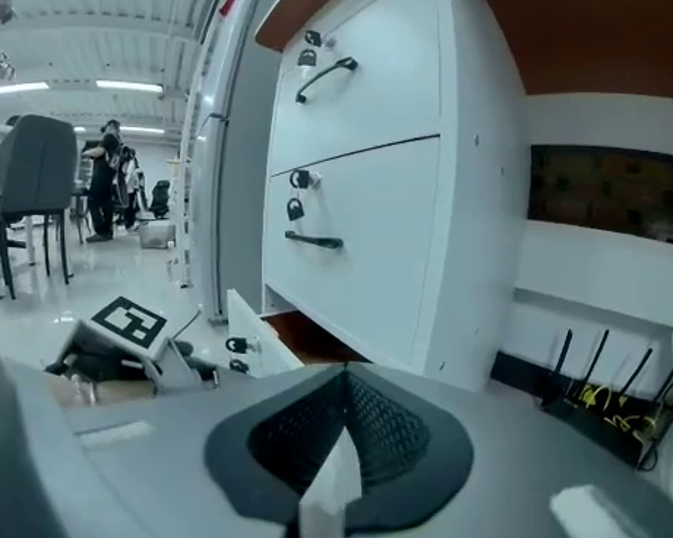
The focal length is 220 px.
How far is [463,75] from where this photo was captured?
4.20 inches

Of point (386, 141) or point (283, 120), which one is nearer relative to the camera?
point (386, 141)

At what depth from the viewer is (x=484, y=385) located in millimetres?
458

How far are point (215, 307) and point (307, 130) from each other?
0.622m

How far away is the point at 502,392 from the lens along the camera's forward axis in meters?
0.442

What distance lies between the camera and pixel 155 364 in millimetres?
125

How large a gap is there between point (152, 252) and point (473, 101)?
8.131 feet

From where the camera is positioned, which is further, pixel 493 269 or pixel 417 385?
pixel 493 269

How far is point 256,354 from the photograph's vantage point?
243mm

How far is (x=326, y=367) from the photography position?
0.340 feet

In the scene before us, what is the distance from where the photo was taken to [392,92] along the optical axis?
14.4cm

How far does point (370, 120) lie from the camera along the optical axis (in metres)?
0.165

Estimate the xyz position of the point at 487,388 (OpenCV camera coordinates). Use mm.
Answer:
(384, 315, 463)

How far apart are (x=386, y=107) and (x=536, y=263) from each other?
0.438 metres

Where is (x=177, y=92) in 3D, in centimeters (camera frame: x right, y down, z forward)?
(-295.4, -313.4, 282.6)

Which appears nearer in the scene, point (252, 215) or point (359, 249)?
point (359, 249)

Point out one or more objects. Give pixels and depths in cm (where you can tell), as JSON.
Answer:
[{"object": "open drawer", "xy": [261, 332], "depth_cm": 22.9}, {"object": "chair", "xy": [29, 192]}]

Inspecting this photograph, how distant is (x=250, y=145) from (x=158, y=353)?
668mm
